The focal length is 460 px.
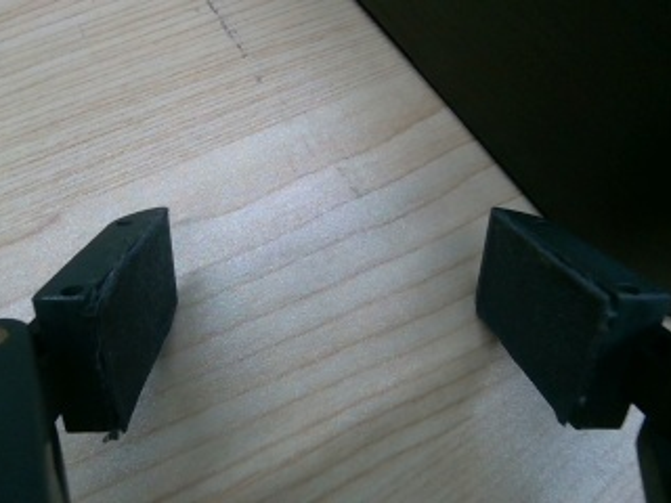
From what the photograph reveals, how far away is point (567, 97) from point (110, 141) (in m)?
0.11

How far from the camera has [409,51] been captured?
0.14m

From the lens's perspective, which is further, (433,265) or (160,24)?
(160,24)

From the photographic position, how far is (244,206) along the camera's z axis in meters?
0.11

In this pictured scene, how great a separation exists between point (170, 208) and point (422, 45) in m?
0.08

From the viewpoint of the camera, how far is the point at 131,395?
71mm

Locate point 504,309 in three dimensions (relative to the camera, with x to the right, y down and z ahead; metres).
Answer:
(0.032, 0.011, 0.091)

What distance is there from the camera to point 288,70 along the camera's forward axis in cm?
13.4

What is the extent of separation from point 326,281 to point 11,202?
3.22 inches

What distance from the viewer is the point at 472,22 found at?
10.9 centimetres

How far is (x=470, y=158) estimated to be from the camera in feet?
0.41

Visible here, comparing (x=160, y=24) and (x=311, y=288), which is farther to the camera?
(x=160, y=24)

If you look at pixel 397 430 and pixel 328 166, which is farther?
pixel 328 166

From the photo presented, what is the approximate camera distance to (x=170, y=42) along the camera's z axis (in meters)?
0.13

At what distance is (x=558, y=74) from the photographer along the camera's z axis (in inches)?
3.75

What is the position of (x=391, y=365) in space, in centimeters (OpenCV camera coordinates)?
(1.2, 2.5, 10.1)

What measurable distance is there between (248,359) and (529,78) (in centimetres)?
8.7

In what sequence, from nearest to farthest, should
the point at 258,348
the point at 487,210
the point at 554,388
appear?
the point at 554,388, the point at 258,348, the point at 487,210

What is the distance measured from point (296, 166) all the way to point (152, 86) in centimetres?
5.0

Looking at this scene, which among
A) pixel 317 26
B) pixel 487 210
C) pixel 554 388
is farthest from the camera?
pixel 317 26

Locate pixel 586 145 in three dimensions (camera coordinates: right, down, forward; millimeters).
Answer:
(51, -22, 97)

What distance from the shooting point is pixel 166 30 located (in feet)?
0.45

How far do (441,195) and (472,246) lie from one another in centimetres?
1.6
